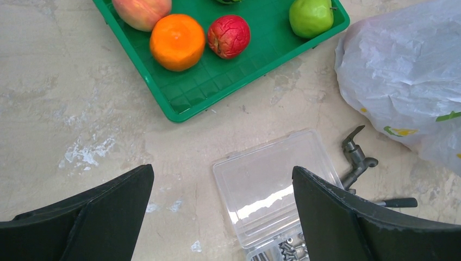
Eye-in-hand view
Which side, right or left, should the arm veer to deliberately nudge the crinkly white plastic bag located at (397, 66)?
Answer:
right
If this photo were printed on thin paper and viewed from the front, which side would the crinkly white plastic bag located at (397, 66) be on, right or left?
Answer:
right
